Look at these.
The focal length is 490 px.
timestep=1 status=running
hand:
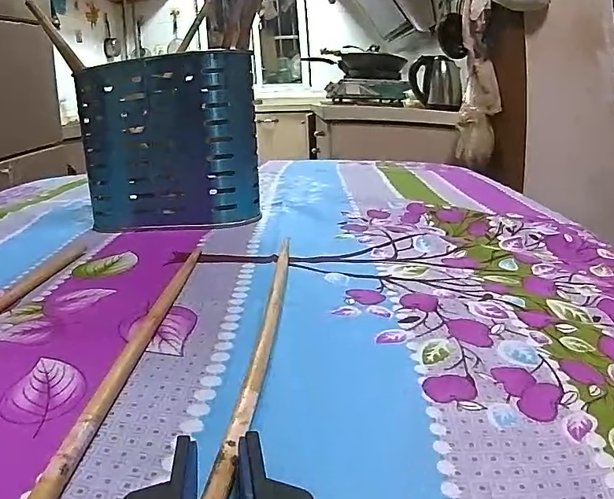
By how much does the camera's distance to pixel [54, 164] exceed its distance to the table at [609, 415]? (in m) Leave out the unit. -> 1.002
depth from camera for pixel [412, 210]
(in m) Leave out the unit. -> 0.397
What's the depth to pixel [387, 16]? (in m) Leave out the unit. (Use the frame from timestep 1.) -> 2.359
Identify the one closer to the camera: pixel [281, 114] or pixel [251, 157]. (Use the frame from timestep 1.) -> pixel [251, 157]
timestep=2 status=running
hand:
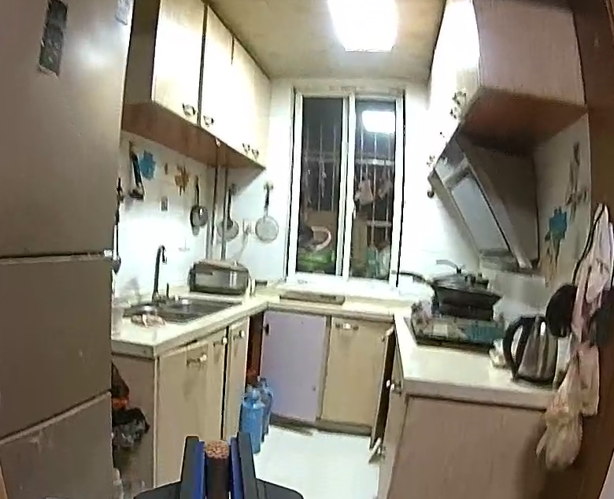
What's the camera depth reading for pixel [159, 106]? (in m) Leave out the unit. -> 1.774
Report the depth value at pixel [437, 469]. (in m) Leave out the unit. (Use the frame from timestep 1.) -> 0.124
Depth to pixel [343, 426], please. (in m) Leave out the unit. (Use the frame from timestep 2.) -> 2.852
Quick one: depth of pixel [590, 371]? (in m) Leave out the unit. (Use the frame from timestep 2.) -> 1.087
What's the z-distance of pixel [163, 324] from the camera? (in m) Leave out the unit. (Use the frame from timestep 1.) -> 0.214
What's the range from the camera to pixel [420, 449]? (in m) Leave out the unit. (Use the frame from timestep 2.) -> 1.354
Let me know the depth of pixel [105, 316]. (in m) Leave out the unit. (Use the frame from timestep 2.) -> 1.068
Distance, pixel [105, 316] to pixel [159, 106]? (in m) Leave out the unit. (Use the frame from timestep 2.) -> 1.012
